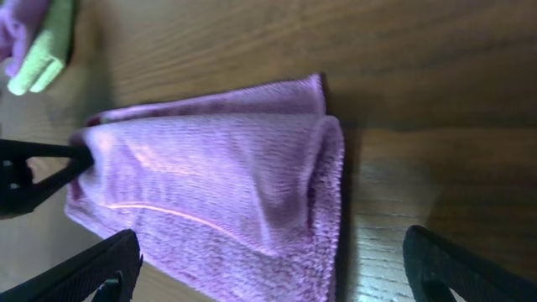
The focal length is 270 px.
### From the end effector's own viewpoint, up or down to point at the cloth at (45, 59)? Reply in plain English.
Up, in the image.

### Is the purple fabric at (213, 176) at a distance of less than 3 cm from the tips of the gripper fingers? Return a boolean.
false

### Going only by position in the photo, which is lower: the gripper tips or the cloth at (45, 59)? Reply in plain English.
In the photo, the gripper tips appear lower than the cloth at (45, 59).

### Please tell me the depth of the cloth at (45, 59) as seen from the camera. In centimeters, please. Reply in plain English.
It's about 35.1 cm away.

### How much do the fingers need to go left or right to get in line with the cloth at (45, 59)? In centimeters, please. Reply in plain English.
28.9 cm left, approximately.

